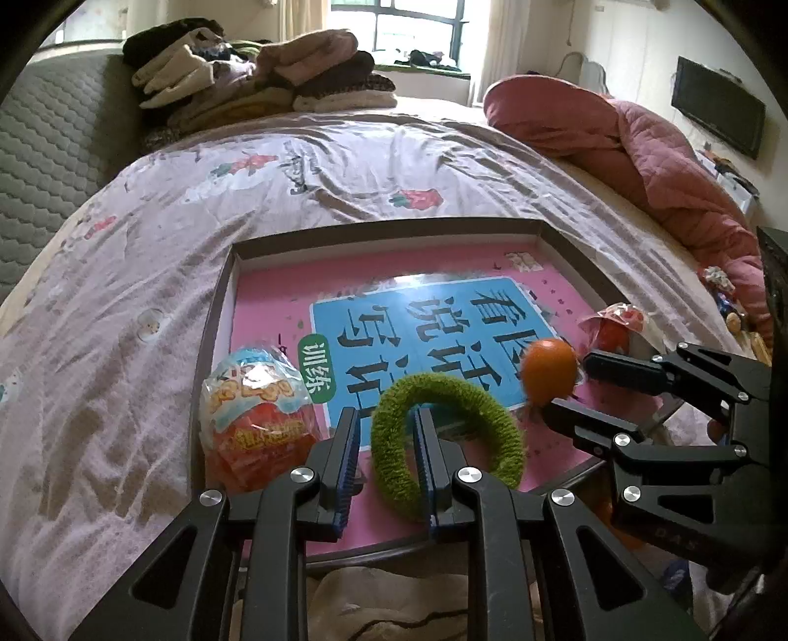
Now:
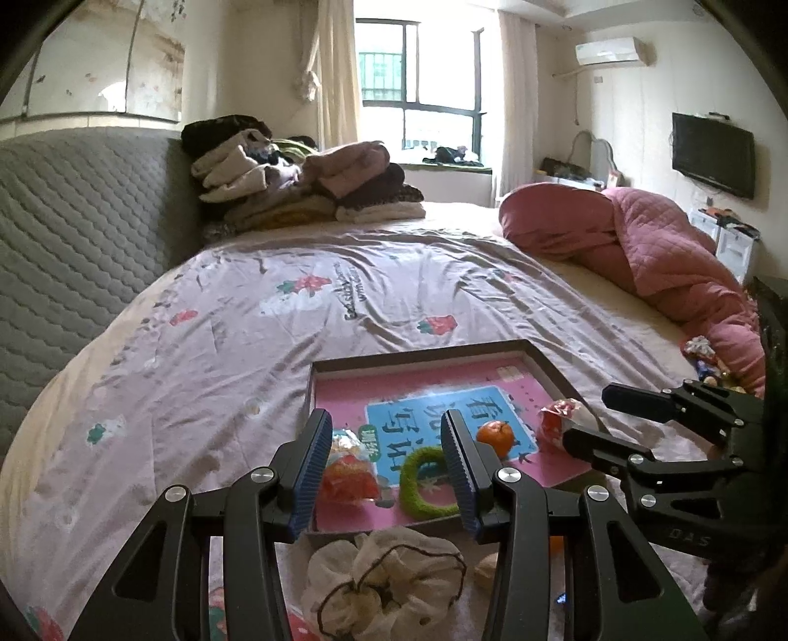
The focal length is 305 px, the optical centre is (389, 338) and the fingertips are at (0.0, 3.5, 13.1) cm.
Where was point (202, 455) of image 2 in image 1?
[79, 410]
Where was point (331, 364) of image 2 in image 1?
[261, 243]
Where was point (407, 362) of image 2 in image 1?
[376, 238]
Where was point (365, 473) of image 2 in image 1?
[299, 439]
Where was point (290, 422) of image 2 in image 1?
[198, 338]
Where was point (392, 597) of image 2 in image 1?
out of view
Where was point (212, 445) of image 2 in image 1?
[89, 390]
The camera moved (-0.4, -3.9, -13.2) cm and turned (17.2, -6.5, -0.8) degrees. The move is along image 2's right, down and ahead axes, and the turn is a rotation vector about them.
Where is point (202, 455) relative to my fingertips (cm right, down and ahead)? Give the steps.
Match in image 1: (79, 410)
Lens distortion: too large to triangulate
Estimated depth ≈ 25.9 cm
Right of the camera ≈ -19.7 cm
Down from the camera ≈ 12.4 cm
From the fingertips = (right, down, depth) − fingertips = (-19.7, 12.4, 25.9) − (0.0, 3.5, 13.1) = (-19.7, 8.9, 12.8) cm
Would the fingertips close on that exact spot? no
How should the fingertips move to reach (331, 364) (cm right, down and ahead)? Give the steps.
Match in image 1: (261, 243)
Lens distortion: too large to triangulate
Estimated depth ≈ 38.0 cm
Right of the camera = (x − centre x) × depth / focal length = (331 − 389) × 38.0 / 305 = -7.2 cm
Down from the camera = (y − centre y) × depth / focal length = (364 − 338) × 38.0 / 305 = 3.2 cm
From the fingertips = (right, down, depth) − fingertips = (-7.2, 3.2, 38.0) − (0.0, 3.5, 13.1) = (-7.2, -0.3, 24.9) cm
Would the fingertips close on that exact spot? no
